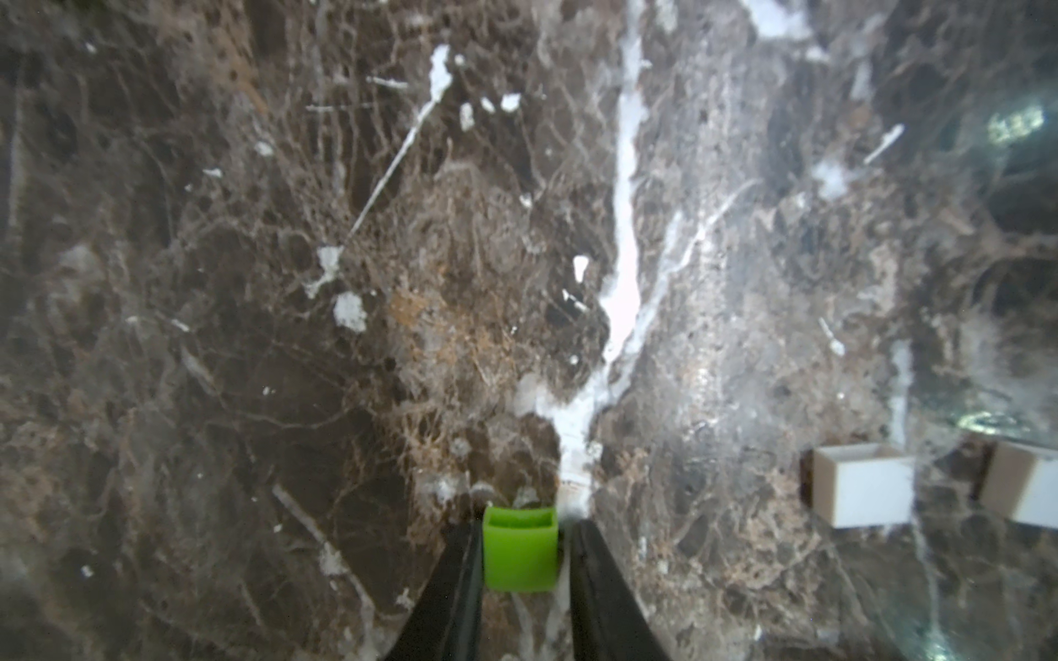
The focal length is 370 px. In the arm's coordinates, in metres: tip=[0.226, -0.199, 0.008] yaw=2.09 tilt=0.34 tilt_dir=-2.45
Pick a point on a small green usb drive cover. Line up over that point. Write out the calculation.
Small green usb drive cover: pixel (519, 552)
Going straight down, the gripper lands at: (524, 540)
Error right in the picture: about -0.001 m
Error up in the picture: about 0.000 m
Picture right, in the arm's axes = (cos(yaw), sin(yaw)) = (cos(2.09), sin(2.09)) = (-0.496, 0.868)
Picture up, in the arm's axes = (-sin(yaw), cos(yaw)) = (-0.868, -0.496)
Move = error right * picture right + error up * picture up = -0.001 * (-0.496, 0.868) + 0.000 * (-0.868, -0.496) = (0.000, -0.001) m
Goal = tip + move = (0.226, -0.199) + (0.000, -0.001) = (0.226, -0.200) m
Length of the move = sqrt(0.000^2 + (-0.001)^2) = 0.001 m
Lined up before moving (within 0.02 m)? 0.001 < 0.02, so yes
